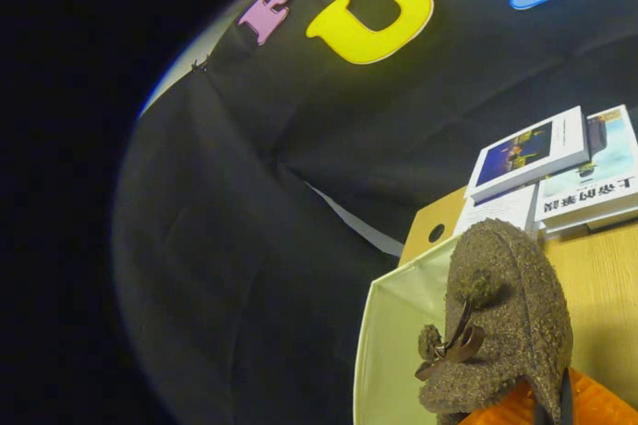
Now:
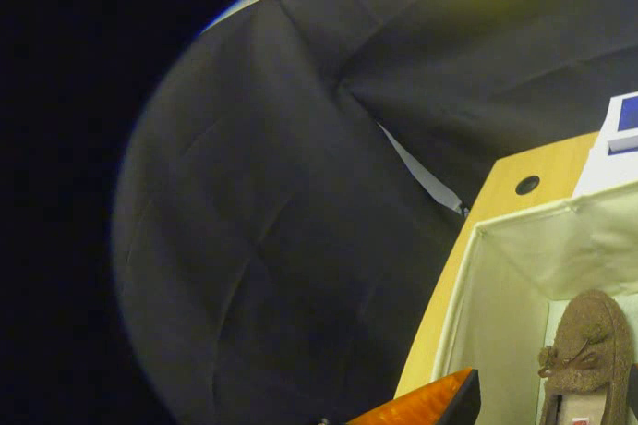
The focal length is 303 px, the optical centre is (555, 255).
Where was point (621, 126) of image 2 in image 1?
[479, 180]
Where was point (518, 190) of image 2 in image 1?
[430, 238]
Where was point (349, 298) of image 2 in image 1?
[322, 342]
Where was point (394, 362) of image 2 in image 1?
hidden
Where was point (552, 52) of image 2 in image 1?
[435, 113]
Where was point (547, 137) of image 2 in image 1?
[452, 184]
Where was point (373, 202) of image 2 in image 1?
[325, 260]
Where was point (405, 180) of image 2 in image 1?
[348, 237]
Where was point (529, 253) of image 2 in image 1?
[409, 295]
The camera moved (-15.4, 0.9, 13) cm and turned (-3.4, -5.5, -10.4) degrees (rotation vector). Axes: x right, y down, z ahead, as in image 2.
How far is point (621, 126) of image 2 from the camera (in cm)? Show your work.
Same point in image 1: (479, 180)
Lens distortion: too large to triangulate
Depth by eye ≈ 40.8 cm
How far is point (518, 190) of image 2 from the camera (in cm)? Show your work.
Same point in image 1: (430, 238)
Lens distortion: too large to triangulate
Depth by eye ≈ 64.6 cm
